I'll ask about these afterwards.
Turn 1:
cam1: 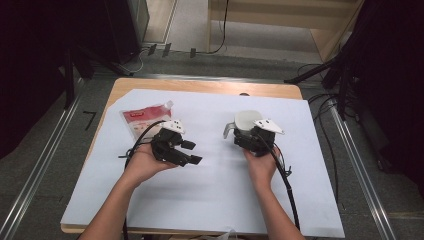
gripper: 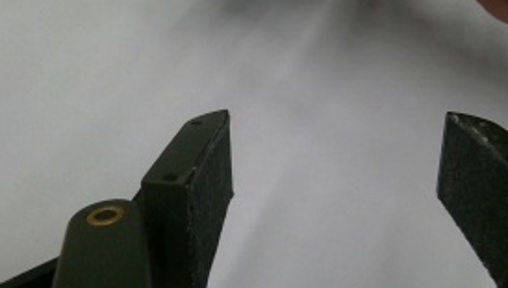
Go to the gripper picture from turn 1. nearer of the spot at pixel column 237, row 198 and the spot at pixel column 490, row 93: the spot at pixel column 237, row 198
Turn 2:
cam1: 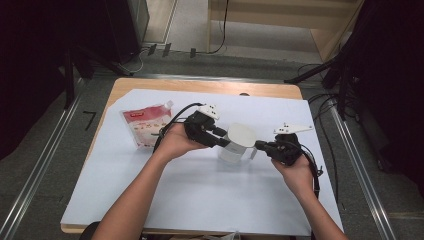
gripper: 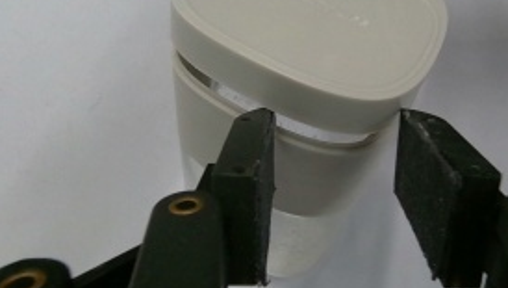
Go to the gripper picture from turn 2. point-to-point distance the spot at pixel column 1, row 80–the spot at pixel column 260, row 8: 186 millimetres
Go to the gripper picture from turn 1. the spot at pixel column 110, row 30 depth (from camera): 220 millimetres
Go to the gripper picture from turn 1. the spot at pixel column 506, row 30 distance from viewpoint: 282 millimetres
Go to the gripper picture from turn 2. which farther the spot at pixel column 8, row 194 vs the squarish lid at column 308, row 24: the spot at pixel column 8, row 194
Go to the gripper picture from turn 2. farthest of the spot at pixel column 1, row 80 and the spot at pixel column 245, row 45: the spot at pixel column 1, row 80
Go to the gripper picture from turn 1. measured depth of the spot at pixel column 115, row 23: 223 millimetres
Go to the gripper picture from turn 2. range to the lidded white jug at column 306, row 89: 99 millimetres
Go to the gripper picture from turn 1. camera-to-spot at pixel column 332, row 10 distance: 257 millimetres
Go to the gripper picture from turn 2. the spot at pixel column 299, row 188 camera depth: 128 millimetres
